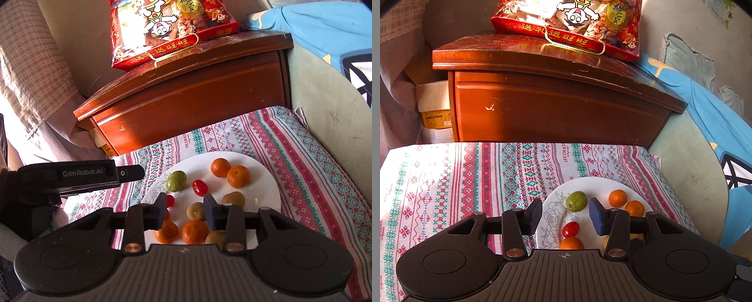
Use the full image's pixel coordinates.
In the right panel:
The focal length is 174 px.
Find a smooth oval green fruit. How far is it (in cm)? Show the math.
Pixel: (576, 201)
Endpoints: (576, 191), (576, 212)
Apparent size = 212 - 191 = 21 px
True size ≈ 2.9 cm
Depth = focal length · true size / apparent size = 174 · 2.9 / 21 = 24.0 cm
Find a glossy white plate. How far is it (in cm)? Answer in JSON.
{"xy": [596, 183], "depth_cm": 28.0}
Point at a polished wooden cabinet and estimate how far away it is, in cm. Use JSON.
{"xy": [556, 111], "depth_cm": 28.4}
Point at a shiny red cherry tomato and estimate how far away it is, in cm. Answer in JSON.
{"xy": [570, 229], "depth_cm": 20.3}
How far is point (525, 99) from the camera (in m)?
0.253
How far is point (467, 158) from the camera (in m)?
0.245
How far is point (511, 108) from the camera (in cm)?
25.9
